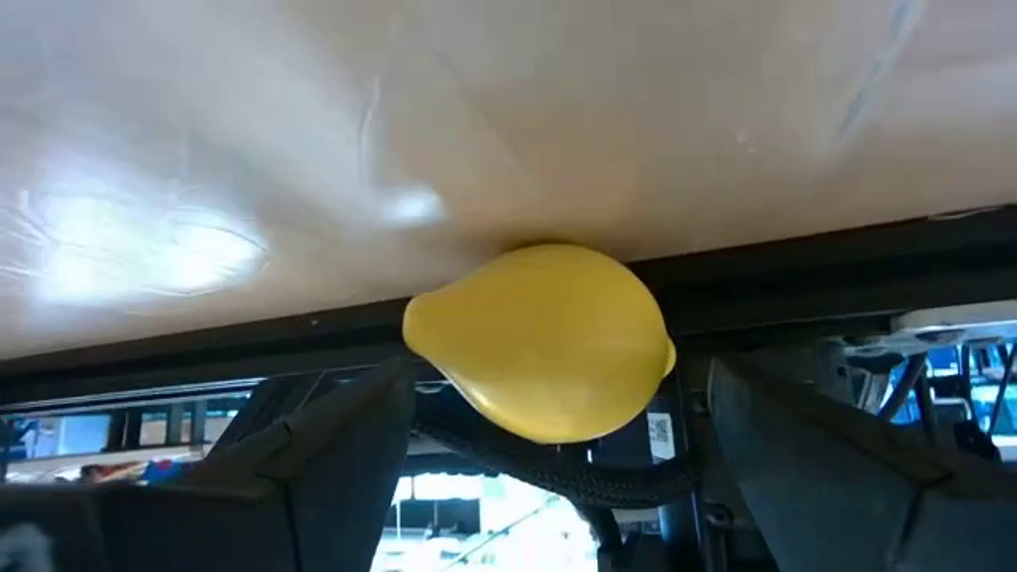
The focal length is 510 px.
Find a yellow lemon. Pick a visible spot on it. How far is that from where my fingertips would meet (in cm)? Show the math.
Where the fingertips would meet: pixel (561, 375), depth ≈ 10.9 cm
Yellow lemon: pixel (542, 332), depth ≈ 10.6 cm
Forward = object depth - fingertip depth = 10.6 - 10.9 = -0.3 cm
Right of the fingertips ≈ -0.4 cm
Down from the fingertips ≈ -0.9 cm
Distance = √(forward² + right² + down²) = √((-0.3)² + (-0.4)² + (-0.9)²) = 1.0 cm
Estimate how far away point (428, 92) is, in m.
0.061
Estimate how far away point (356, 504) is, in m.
0.076
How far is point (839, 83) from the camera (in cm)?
6.7
